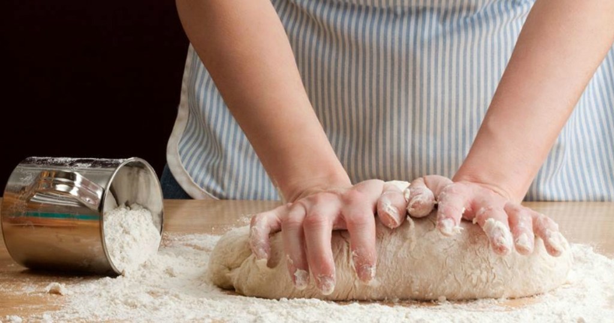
nearer the camera? point x=396, y=16 or the bread dough located at x=398, y=266
A: the bread dough located at x=398, y=266
B: point x=396, y=16
A
Which has the larger distance to the camera, point x=353, y=42 or the cup handle?
A: the cup handle
B: point x=353, y=42
B
What's the as-the-crow-flies distance from the cup handle located at x=66, y=190 to the bread dough located at x=398, y=266?
A: 0.51 m
B: 0.34 m
B
